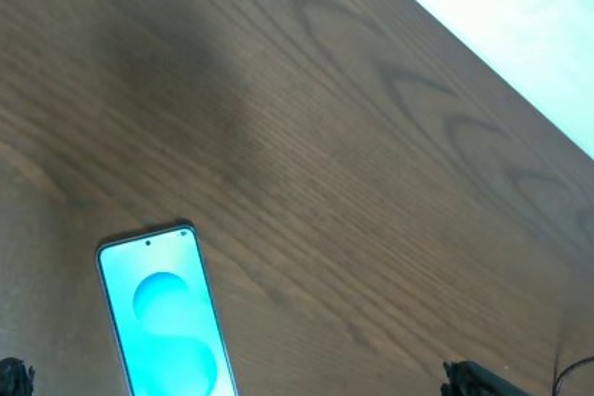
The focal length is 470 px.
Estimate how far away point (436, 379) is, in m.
0.422
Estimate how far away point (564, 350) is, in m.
0.516
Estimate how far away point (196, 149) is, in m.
0.347
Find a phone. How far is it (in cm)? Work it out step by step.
Position in the image: (150, 264)
Edge pixels: (122, 356), (220, 331)
Apparent span = sqrt((220 - 122)^2 + (356 - 331)^2) = 101 px
Actual span: about 6.7 cm
Distance = focal length * actual span / apparent span = 470 * 6.7 / 101 = 31.2 cm
